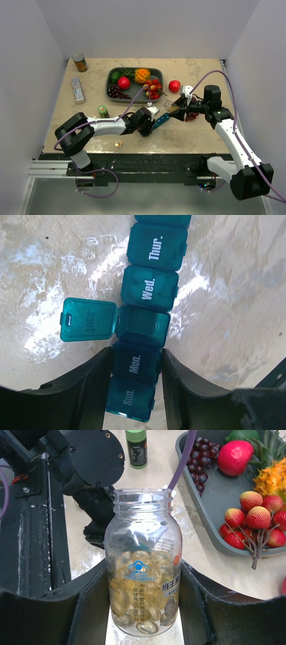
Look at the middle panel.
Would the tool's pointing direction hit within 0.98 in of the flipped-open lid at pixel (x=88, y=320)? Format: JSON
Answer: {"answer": false}
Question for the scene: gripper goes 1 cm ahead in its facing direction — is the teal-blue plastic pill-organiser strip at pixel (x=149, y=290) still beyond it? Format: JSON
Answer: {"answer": true}
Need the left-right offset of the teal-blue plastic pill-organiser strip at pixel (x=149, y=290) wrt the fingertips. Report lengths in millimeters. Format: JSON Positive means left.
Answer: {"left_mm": -11}
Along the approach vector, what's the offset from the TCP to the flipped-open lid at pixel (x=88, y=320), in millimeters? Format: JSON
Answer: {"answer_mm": 6}
